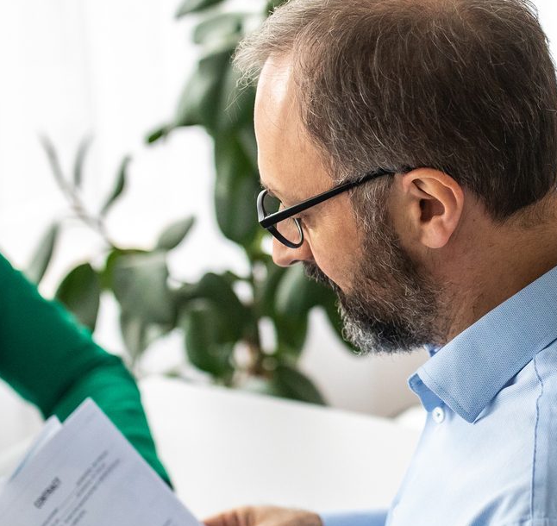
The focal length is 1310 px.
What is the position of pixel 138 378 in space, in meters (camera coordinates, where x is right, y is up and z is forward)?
(-0.29, -0.24, 2.73)

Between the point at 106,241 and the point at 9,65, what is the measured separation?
0.46m

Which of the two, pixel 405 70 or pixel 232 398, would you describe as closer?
pixel 405 70

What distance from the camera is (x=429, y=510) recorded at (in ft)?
3.63

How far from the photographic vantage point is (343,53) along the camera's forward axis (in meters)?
1.06

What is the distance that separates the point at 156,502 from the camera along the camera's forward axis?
146 cm

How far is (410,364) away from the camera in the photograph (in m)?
4.26

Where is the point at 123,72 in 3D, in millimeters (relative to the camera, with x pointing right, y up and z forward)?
(-375, 463, 3168)

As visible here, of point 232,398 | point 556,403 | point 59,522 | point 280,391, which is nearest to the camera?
point 556,403

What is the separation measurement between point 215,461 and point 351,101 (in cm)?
102

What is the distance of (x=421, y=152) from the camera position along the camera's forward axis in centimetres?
105

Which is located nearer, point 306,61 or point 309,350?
point 306,61

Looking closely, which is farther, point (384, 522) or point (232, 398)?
point (232, 398)

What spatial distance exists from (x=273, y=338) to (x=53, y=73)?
798 mm

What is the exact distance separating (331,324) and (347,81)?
187cm

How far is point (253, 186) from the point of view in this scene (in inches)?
101

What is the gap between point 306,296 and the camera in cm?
264

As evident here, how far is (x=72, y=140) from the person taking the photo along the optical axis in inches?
120

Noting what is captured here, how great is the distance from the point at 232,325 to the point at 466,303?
1607 millimetres

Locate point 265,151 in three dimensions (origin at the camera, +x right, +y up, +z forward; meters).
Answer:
(-0.01, 0.10, 1.15)

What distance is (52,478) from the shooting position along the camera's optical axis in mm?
1356

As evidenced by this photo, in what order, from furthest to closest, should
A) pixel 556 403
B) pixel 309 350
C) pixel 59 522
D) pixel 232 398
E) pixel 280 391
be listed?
pixel 309 350, pixel 280 391, pixel 232 398, pixel 59 522, pixel 556 403

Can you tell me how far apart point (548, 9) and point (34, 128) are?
2486 millimetres
